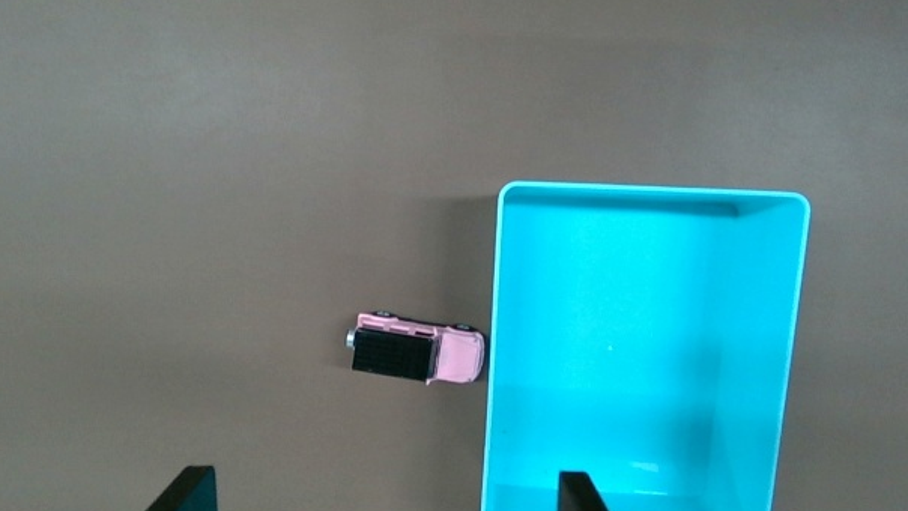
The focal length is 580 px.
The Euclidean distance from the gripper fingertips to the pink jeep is 37cm.
